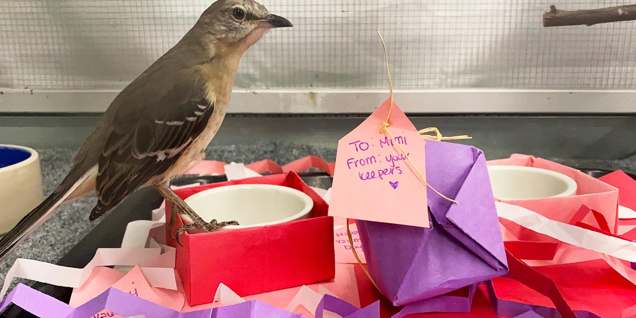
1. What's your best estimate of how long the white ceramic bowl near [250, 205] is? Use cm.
8.6
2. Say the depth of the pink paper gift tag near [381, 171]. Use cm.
36.6
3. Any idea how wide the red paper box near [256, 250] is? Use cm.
9.5
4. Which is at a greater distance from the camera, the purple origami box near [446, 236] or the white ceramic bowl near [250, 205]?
white ceramic bowl
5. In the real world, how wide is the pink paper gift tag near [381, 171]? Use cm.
4.7
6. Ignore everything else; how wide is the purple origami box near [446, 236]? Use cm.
8.3
